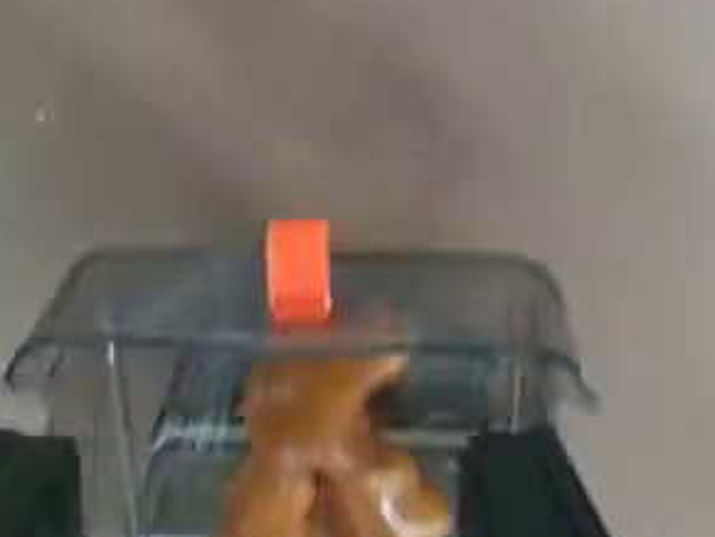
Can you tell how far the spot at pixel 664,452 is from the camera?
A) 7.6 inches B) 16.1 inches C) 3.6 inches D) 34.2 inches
B) 16.1 inches
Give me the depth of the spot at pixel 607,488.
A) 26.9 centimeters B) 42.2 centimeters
B) 42.2 centimeters
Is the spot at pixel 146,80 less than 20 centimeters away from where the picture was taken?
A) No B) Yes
A) No
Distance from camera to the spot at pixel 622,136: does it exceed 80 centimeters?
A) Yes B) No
B) No
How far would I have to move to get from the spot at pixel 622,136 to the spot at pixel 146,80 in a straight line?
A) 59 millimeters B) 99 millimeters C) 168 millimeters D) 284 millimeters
C) 168 millimeters
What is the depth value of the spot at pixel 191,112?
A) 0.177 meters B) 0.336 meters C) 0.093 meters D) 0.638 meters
B) 0.336 meters
